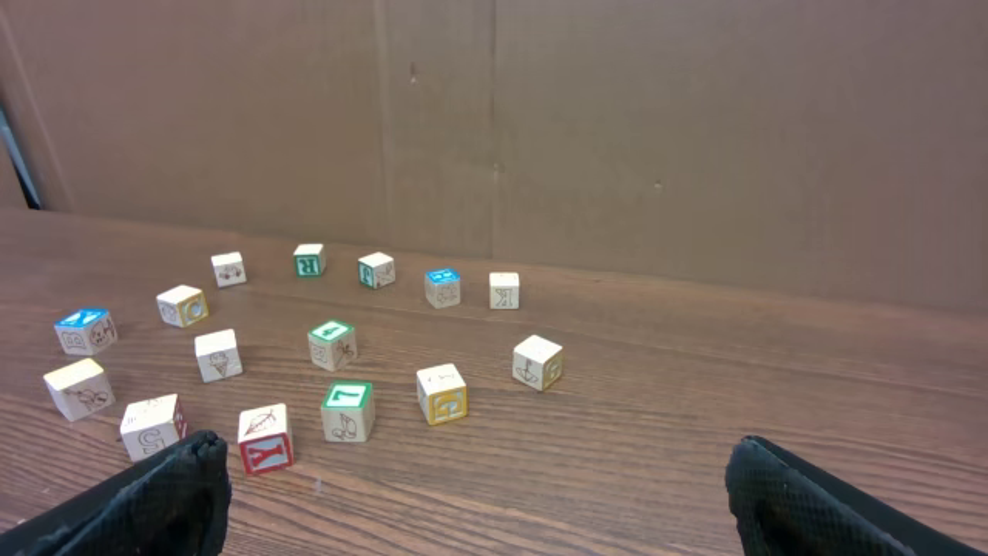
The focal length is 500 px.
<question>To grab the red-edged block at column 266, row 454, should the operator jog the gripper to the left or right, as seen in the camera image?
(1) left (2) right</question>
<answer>1</answer>
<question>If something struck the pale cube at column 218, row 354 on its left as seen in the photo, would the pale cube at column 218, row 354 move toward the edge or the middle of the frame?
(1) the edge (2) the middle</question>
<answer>2</answer>
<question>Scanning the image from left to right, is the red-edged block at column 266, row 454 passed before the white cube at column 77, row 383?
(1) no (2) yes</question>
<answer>1</answer>
